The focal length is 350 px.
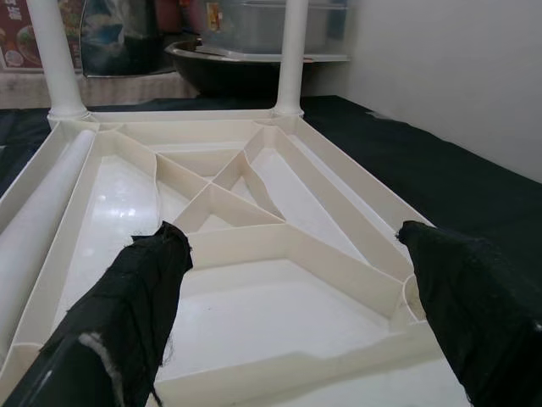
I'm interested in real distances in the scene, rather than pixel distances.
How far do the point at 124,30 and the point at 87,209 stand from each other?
76.3 centimetres

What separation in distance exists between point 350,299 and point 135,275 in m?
0.187

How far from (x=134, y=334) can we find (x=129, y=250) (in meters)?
0.020

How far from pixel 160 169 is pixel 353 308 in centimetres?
22.5

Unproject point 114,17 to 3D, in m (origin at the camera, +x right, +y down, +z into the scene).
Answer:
(-0.400, -0.467, 0.856)

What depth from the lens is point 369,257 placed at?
278mm

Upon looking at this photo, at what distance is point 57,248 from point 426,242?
0.765 feet

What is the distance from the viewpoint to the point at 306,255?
255mm

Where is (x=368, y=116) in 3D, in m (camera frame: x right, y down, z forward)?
(0.187, -0.176, 0.690)

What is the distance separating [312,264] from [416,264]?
0.160 meters

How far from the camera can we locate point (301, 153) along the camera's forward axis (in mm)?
424

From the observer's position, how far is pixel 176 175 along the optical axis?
1.068 feet

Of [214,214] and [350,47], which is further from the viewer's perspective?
[350,47]

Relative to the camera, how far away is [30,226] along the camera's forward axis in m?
0.247

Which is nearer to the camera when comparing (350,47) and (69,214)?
(69,214)

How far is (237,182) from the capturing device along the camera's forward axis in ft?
1.247

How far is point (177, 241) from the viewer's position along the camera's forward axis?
0.312 feet

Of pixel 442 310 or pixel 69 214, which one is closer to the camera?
pixel 442 310

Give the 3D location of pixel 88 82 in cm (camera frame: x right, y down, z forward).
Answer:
(-47.9, -31.3, 88.0)

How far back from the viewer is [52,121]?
436 millimetres

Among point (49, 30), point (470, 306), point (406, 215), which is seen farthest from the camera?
point (49, 30)

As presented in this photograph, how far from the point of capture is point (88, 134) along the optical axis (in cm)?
42.8

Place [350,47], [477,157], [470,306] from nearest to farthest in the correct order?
[470,306]
[477,157]
[350,47]
